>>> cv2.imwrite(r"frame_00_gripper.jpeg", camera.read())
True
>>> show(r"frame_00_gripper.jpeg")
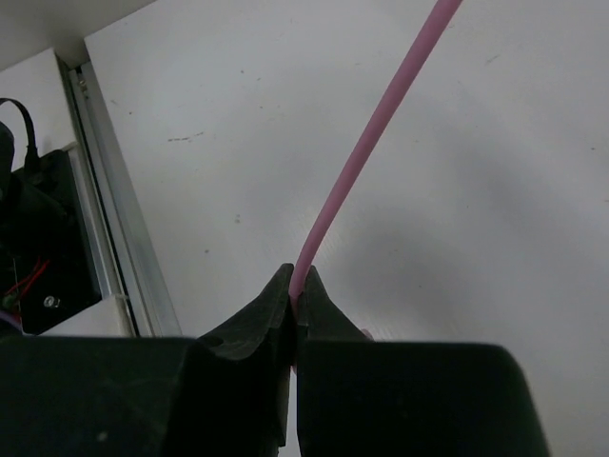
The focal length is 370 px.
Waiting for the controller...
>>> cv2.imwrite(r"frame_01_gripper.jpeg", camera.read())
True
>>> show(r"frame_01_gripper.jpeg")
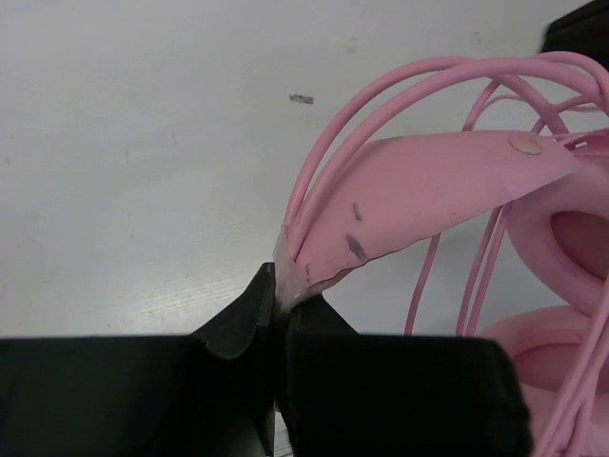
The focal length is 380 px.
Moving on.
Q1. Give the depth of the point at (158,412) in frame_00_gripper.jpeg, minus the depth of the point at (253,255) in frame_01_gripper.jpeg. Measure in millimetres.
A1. -428 millimeters

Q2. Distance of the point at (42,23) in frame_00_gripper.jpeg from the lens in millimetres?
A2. about 481 millimeters

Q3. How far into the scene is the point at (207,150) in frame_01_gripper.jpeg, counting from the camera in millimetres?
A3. about 479 millimeters

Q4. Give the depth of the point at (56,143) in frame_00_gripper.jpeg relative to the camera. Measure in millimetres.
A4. about 423 millimeters

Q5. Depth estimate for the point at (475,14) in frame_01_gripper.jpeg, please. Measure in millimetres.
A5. about 516 millimeters

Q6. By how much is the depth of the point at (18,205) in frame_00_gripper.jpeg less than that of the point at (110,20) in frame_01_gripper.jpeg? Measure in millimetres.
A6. 196 millimeters

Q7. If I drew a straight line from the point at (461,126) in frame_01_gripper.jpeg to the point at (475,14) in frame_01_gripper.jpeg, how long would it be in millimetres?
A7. about 170 millimeters

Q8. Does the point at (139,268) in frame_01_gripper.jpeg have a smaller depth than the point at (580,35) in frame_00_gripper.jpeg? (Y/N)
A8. N

